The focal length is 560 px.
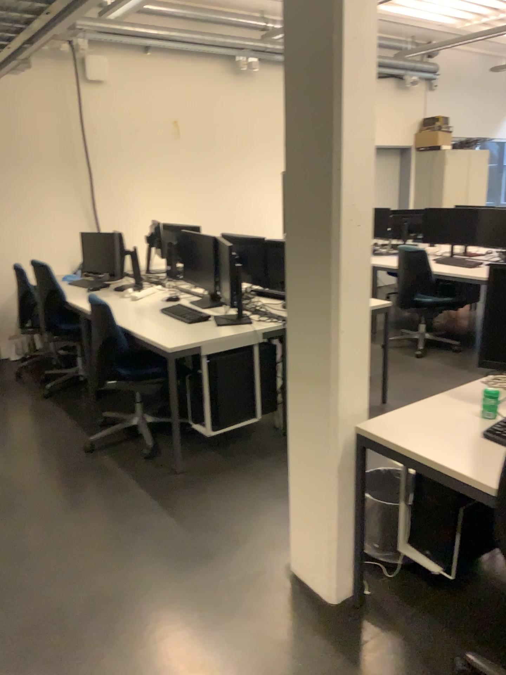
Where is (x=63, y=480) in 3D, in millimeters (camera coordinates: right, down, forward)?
(-1025, 814, 3068)

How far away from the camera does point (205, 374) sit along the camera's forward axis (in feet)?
10.5

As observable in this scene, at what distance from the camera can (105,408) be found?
399 cm

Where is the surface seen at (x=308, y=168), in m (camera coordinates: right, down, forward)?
(0.18, -0.52, 1.83)

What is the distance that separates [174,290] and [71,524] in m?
2.22

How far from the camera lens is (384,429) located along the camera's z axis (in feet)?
6.21

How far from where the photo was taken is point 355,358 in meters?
1.87

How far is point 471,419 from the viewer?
1938mm

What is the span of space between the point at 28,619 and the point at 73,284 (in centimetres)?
291

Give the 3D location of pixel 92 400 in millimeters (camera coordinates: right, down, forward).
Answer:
(-1158, 512, 4094)

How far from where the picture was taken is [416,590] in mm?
2154

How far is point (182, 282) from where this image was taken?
463 cm

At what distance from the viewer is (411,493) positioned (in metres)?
2.14

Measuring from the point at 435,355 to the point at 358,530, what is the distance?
308 cm

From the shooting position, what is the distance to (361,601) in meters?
2.12

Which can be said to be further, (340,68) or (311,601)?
(311,601)

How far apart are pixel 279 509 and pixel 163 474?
2.36 feet

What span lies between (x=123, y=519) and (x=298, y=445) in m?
1.06

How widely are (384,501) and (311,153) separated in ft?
4.55

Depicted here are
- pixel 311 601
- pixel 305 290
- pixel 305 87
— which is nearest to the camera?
pixel 305 87

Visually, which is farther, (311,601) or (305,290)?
(311,601)

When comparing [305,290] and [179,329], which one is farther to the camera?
[179,329]

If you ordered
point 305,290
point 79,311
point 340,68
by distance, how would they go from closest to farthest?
point 340,68 < point 305,290 < point 79,311
